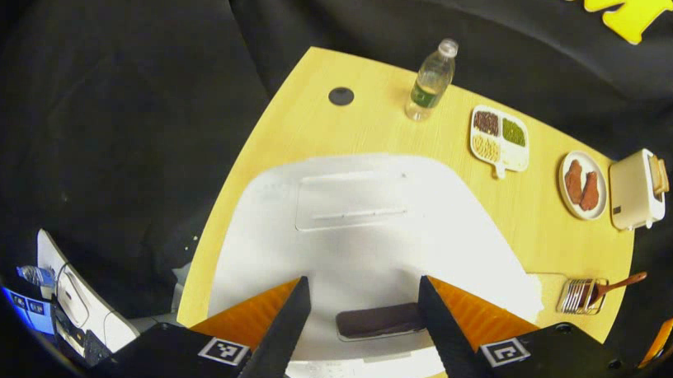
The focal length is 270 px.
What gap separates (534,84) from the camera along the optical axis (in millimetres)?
513

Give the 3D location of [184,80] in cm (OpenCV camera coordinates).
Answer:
(-42.2, -31.6, 56.7)

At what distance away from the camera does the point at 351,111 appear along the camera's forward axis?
0.477 meters

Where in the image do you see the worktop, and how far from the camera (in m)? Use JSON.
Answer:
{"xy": [309, 122], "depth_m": 0.470}

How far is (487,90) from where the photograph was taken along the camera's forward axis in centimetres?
59.7

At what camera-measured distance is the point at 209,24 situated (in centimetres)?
48.7

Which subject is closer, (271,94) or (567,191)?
(567,191)

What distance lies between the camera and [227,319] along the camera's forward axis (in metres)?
0.099

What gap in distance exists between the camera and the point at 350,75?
0.511 m

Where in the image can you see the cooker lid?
(375, 237)

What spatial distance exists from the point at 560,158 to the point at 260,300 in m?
0.655

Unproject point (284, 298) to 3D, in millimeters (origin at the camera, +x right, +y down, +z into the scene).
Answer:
(-29, 65, 126)

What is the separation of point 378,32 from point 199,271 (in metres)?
0.686

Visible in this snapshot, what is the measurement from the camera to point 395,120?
0.470 meters

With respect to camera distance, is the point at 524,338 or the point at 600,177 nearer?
the point at 524,338

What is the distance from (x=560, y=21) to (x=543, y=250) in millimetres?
578

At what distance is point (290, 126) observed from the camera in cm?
47.0

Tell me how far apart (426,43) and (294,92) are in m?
0.351
